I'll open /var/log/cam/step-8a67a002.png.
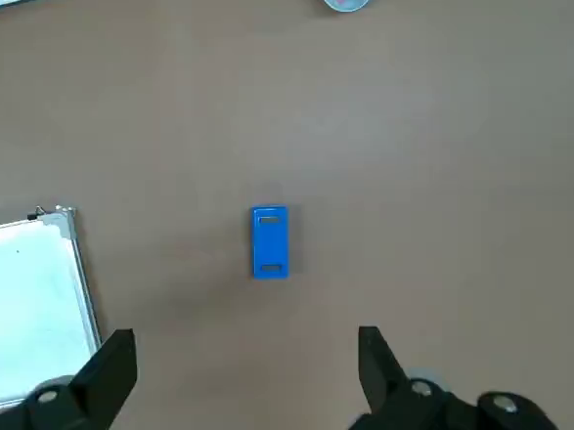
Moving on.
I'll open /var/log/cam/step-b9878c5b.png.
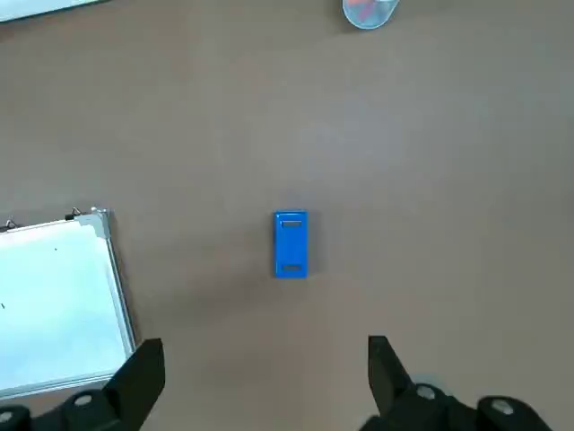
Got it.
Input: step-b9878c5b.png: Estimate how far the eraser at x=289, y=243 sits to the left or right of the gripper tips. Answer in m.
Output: right: 0.009 m
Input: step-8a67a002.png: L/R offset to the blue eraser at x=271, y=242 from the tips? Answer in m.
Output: right: 0.007 m
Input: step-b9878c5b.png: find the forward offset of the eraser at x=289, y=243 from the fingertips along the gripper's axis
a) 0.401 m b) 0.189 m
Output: a
